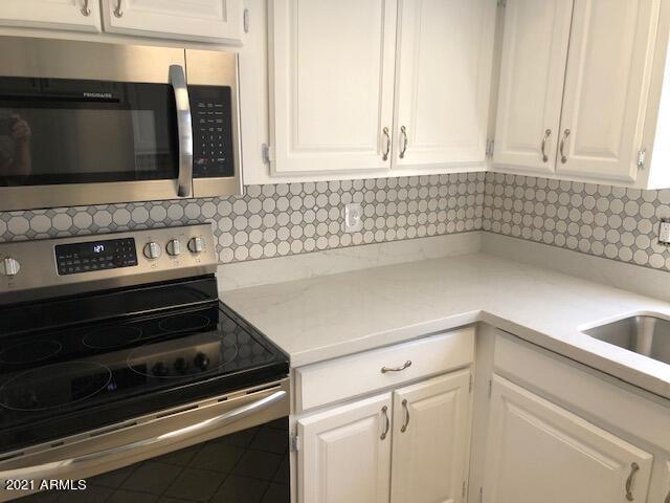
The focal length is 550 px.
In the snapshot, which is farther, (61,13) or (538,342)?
(538,342)

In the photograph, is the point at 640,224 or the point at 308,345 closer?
the point at 308,345

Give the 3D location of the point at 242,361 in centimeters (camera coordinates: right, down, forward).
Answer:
(-24, 28, 142)

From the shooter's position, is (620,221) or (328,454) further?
(620,221)

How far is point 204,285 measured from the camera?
186 cm

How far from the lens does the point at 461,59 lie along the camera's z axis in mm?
1981

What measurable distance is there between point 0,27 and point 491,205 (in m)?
2.02

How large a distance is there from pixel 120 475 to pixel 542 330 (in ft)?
3.95

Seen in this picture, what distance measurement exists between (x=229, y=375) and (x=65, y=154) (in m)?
0.68

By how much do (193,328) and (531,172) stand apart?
1.31 metres

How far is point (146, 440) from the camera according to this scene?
4.06ft

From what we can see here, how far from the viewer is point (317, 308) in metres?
1.81

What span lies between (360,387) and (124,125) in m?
0.98

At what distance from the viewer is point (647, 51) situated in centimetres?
159

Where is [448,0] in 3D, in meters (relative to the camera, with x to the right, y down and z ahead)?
(0.39, -0.87, 1.90)

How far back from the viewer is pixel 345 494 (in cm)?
167

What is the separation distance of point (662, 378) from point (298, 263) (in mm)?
1252

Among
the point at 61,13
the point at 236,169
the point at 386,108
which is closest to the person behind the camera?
the point at 61,13

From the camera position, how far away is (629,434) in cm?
145

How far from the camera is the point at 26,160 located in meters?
1.30

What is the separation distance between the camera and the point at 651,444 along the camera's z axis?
1404 millimetres

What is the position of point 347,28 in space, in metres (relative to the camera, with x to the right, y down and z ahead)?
(0.04, -0.70, 1.72)

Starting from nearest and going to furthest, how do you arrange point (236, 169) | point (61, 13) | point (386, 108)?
point (61, 13) < point (236, 169) < point (386, 108)
